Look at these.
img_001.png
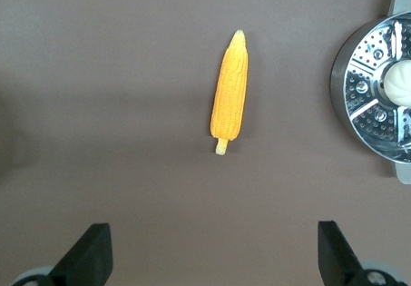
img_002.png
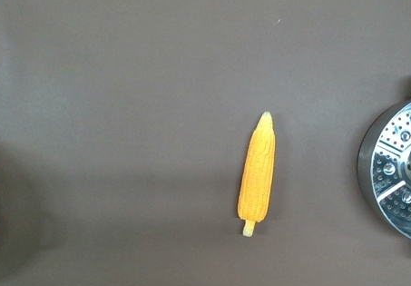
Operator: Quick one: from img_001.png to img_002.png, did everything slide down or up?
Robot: Down
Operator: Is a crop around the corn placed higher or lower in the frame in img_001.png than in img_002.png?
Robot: Higher
